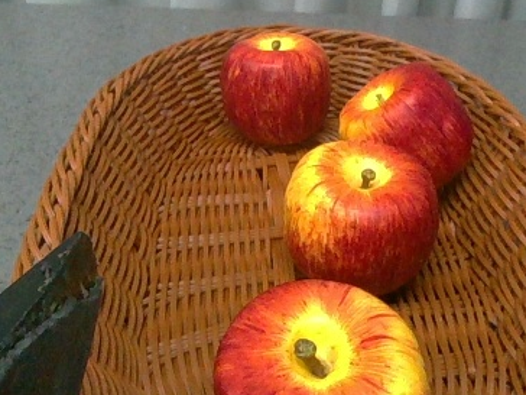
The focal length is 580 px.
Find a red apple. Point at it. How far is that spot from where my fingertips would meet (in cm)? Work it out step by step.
Where the fingertips would meet: at (324, 239), depth: about 10.2 cm
Red apple: at (276, 71), depth: about 34.0 cm
Ahead = object depth - fingertip depth = 34.0 - 10.2 = 23.8 cm
Right of the fingertips: about -0.7 cm
Down from the fingertips: about -4.8 cm
Total distance = sqrt(ahead^2 + right^2 + down^2) = sqrt(23.8^2 + (-0.7)^2 + (-4.8)^2) = 24.3 cm
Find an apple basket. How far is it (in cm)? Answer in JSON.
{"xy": [177, 201], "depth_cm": 33.4}
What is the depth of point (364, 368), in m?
0.17
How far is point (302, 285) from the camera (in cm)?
20.3
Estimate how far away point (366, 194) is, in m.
0.24
